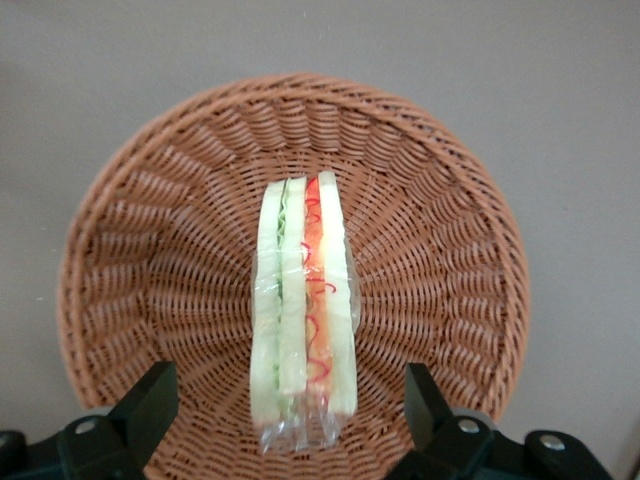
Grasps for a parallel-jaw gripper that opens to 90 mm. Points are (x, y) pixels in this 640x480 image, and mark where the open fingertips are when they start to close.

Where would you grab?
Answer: [[221, 314], [388, 296]]

